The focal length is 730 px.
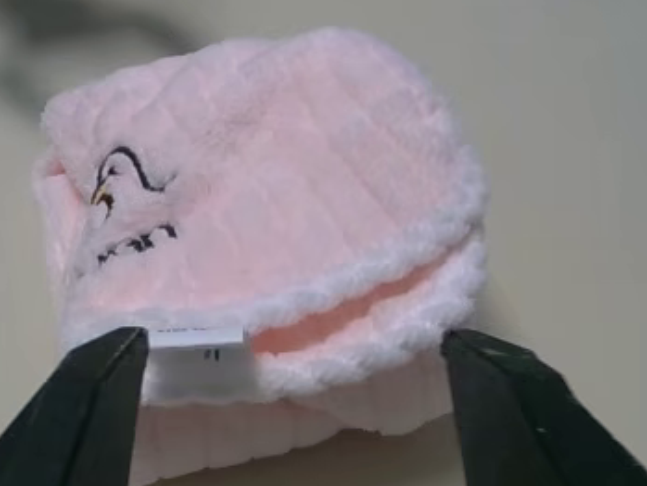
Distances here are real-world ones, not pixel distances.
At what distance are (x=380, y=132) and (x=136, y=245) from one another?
71 millimetres

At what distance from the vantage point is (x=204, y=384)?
16.0cm

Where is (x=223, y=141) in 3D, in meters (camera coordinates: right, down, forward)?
(-0.029, -0.028, 0.206)

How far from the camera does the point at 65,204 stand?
24.0 centimetres

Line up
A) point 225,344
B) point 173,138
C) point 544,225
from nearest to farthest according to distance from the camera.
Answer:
point 225,344 < point 173,138 < point 544,225

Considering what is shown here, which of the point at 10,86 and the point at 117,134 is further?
the point at 10,86

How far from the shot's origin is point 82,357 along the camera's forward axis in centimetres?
10.3

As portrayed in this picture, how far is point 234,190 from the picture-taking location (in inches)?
7.74

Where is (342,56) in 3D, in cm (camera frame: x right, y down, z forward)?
(0.4, -5.2, 21.1)

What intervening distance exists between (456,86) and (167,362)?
24.9cm

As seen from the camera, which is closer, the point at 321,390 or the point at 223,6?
the point at 321,390

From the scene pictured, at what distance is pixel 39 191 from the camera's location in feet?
0.833

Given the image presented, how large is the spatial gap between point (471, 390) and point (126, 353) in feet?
0.174

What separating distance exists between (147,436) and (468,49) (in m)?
0.289

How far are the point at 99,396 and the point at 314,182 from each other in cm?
11.0

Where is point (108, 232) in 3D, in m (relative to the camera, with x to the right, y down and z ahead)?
(-0.059, -0.003, 0.194)

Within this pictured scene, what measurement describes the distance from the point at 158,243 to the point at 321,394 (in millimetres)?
58

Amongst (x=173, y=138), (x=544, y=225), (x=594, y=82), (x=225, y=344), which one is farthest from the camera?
(x=594, y=82)

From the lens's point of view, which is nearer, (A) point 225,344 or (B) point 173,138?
(A) point 225,344

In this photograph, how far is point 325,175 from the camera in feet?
0.639

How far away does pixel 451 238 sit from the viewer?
18.1 cm

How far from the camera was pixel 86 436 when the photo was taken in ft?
0.282

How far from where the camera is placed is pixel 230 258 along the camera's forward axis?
0.182 m
